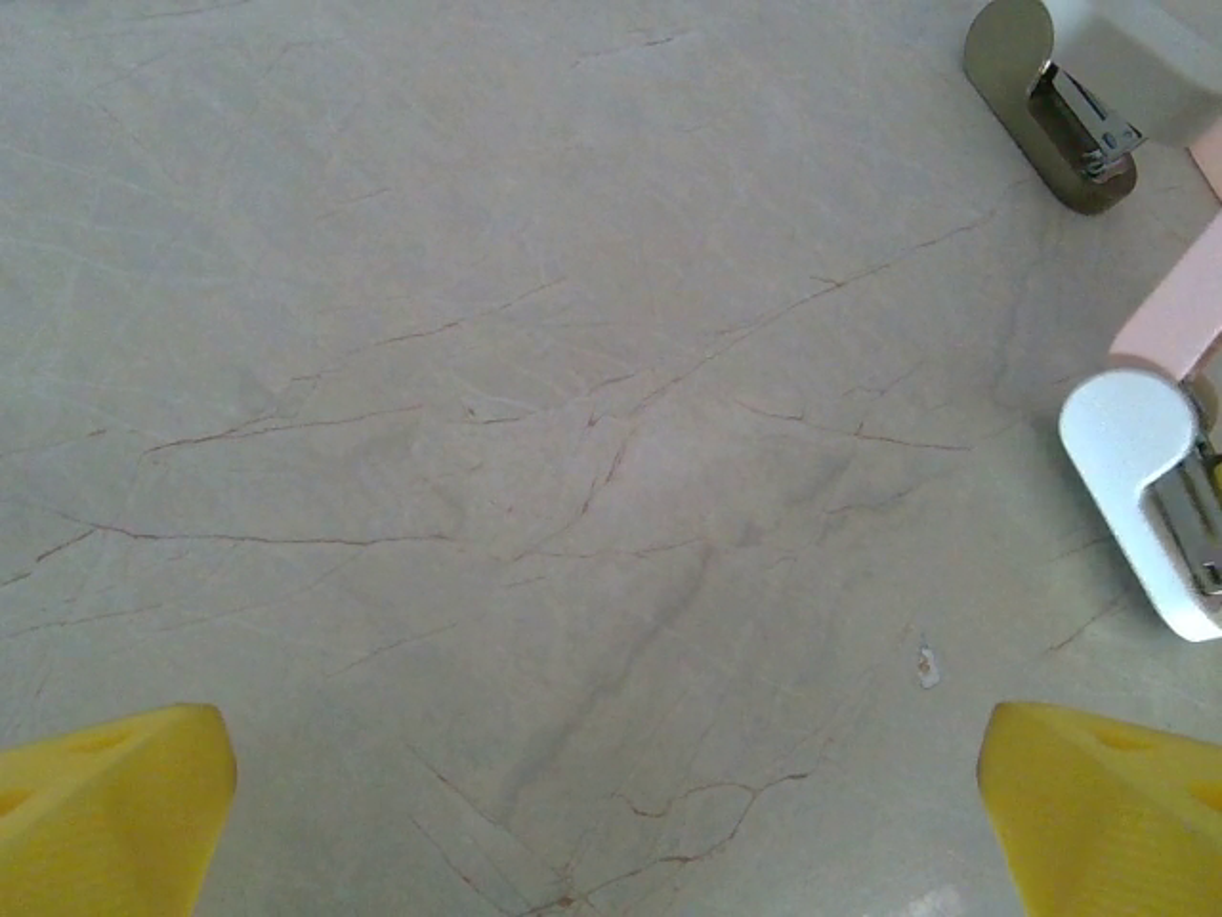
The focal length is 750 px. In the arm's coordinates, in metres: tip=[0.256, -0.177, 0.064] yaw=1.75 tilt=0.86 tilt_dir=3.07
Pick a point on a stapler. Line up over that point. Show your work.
Stapler: pixel (1138, 419)
Going straight down, the gripper lands at: (534, 746)
Offset right in the image ≈ 0.121 m
Offset up in the image ≈ 0.063 m
Image right, in the arm's axes = (cos(yaw), sin(yaw)) = (cos(1.75), sin(1.75)) = (-0.178, 0.984)
Image up, in the arm's axes = (-sin(yaw), cos(yaw)) = (-0.984, -0.178)
Move = offset right × image right + offset up × image up = 0.121 × (-0.178, 0.984) + 0.063 × (-0.984, -0.178) = (-0.084, 0.108) m
New position = tip + move = (0.256, -0.177) + (-0.084, 0.108) = (0.172, -0.069) m
Distance to move = √((-0.084)² + 0.108²) = 0.137 m
Lined up before the move (within 0.02 m)? 0.137 ≥ 0.02, so no
